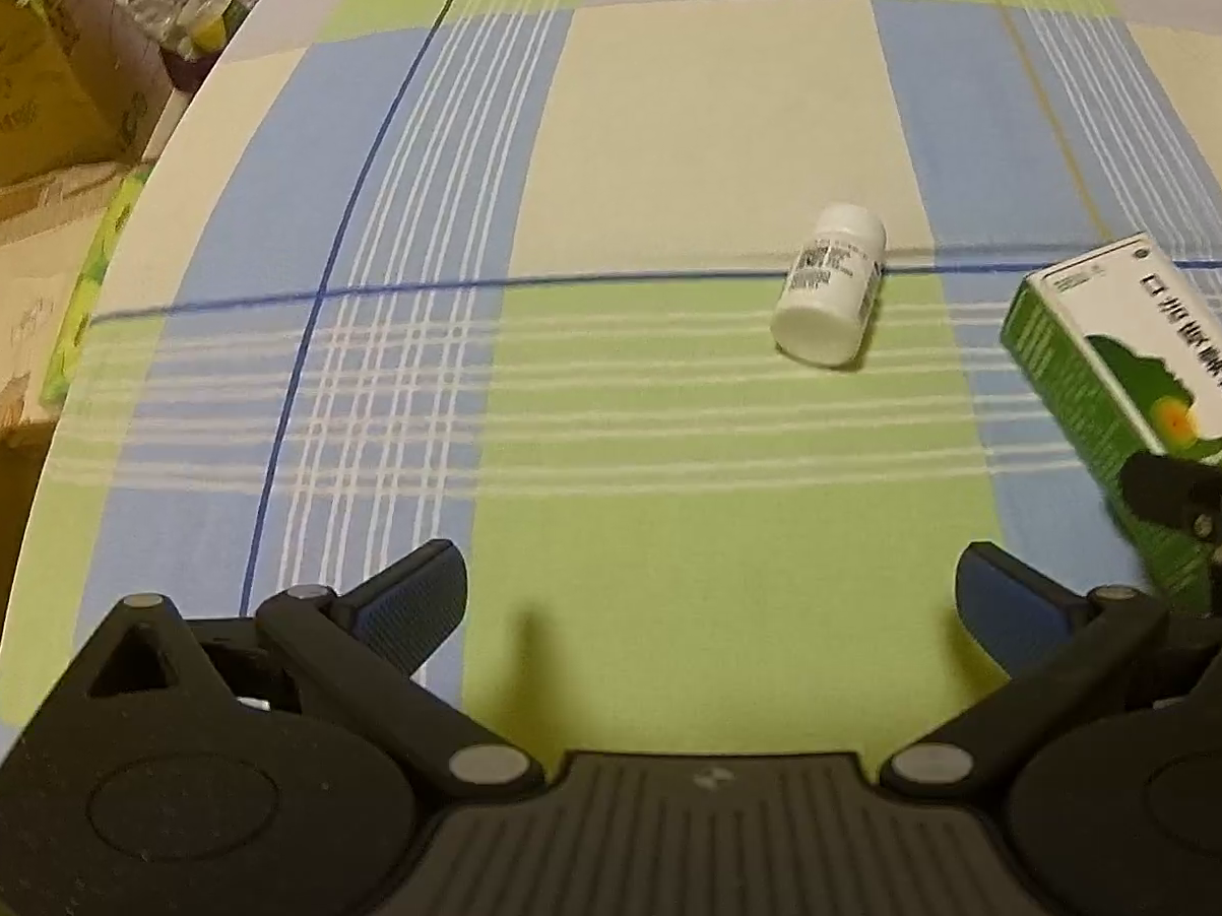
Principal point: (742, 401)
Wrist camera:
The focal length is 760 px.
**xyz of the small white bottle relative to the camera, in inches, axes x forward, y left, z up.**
(8.3, -1.2, 0.5)

